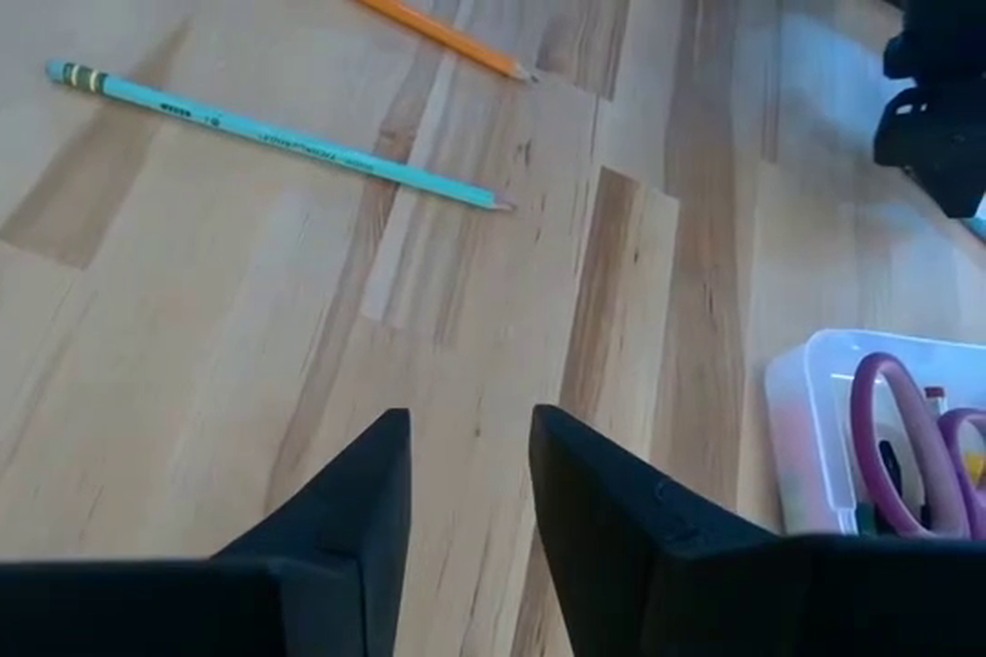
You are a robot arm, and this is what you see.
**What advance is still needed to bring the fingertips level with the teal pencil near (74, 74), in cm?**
13.9 cm

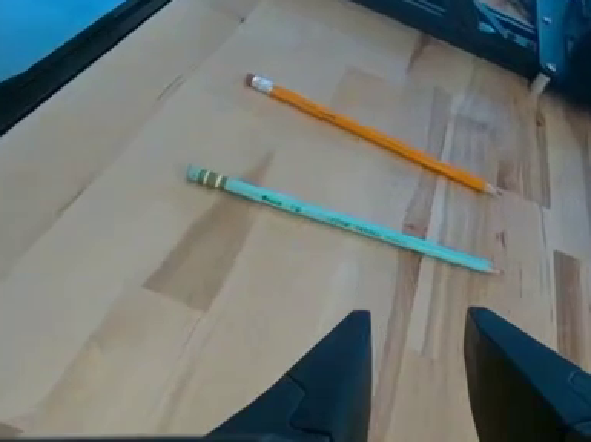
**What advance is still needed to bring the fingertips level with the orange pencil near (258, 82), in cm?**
25.3 cm

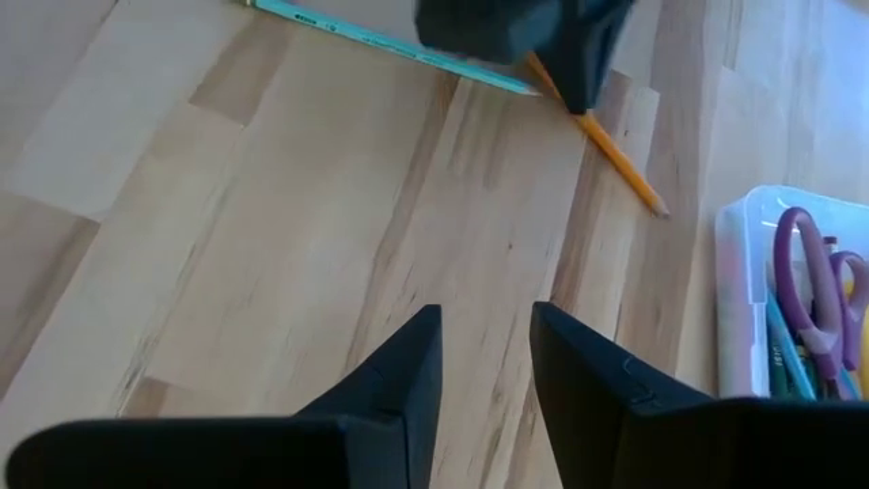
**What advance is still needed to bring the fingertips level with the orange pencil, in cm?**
18.7 cm

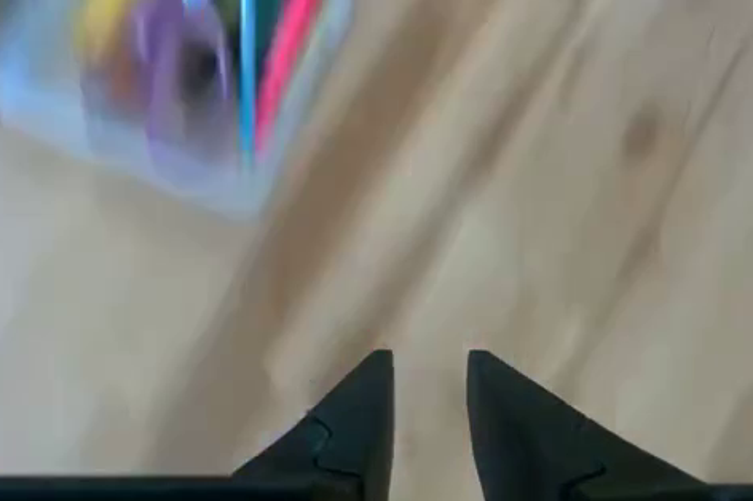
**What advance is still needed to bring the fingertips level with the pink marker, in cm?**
20.7 cm

